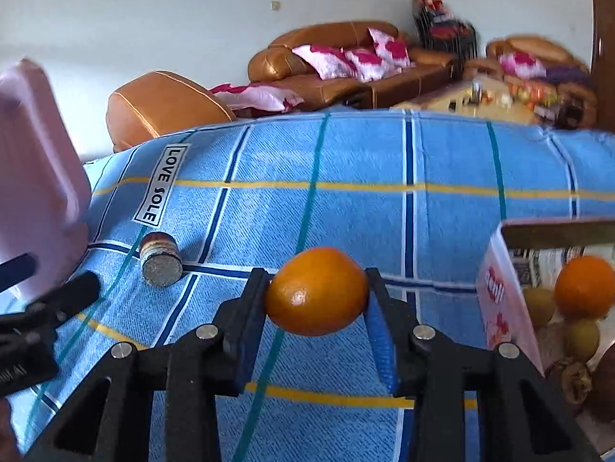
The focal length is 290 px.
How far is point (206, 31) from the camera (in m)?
1.87
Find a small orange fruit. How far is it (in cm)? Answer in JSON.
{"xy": [318, 292], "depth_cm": 9.7}
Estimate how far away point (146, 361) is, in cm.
6.4
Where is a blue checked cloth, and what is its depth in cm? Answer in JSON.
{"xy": [410, 193], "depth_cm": 21.6}
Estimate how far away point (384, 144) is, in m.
0.24
